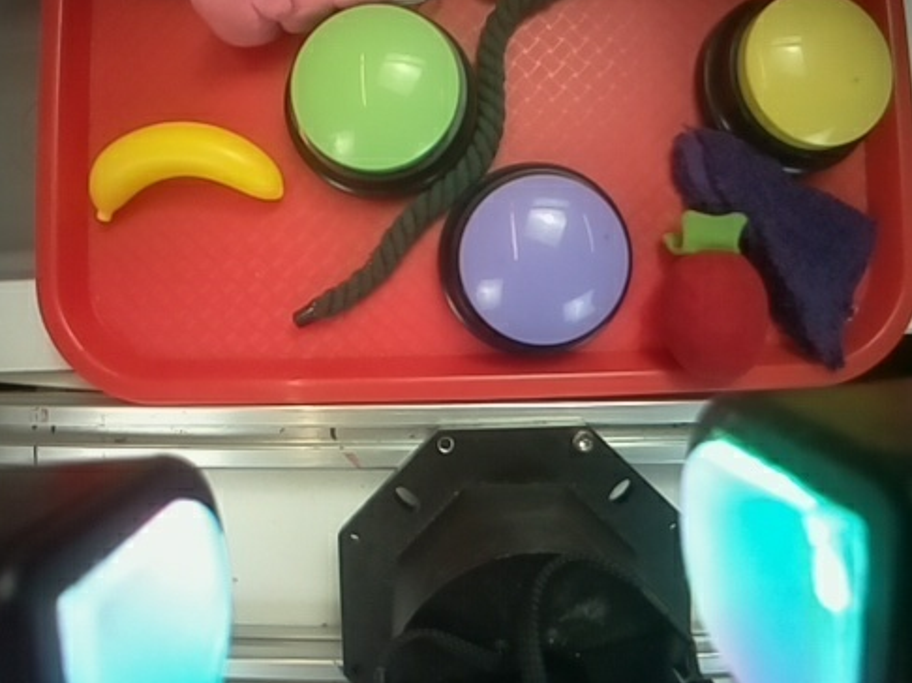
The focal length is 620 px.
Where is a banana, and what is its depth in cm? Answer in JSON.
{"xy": [182, 164], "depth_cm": 26.6}
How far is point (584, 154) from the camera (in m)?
0.278
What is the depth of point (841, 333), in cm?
26.9
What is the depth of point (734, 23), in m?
0.264
